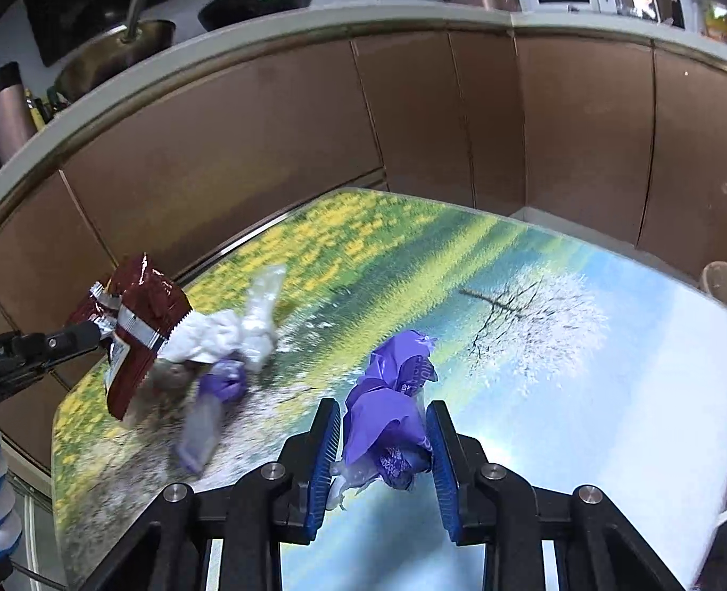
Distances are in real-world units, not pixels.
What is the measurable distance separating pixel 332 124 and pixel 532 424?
0.607 meters

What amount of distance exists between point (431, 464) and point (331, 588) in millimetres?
103

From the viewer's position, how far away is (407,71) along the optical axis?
609mm

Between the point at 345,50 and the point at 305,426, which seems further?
the point at 345,50

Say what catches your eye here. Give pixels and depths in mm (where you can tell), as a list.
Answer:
- clear plastic wrapper (199, 431)
- smaller purple scrap (223, 383): 217 mm
- bench run brown cabinet doors (269, 138): 525 mm
- crumpled purple wrapper (386, 420): 98 mm

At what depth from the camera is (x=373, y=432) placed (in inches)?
3.80

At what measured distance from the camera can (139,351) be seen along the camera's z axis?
0.160 metres

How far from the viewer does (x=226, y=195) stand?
0.527m

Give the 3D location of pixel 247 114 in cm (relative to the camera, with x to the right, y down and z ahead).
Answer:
(-20.2, -31.6, 48.2)

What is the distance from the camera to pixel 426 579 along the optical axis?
11.1cm

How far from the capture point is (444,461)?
0.261ft

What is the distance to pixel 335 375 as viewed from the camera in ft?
0.753

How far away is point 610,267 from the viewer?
23.3cm

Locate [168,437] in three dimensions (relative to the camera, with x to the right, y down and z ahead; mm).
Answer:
(-165, 113, 220)

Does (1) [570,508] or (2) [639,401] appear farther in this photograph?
(2) [639,401]

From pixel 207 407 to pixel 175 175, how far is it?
0.426 m

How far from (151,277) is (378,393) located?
15.5 centimetres

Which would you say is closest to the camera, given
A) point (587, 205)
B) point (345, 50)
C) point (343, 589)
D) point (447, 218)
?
point (343, 589)
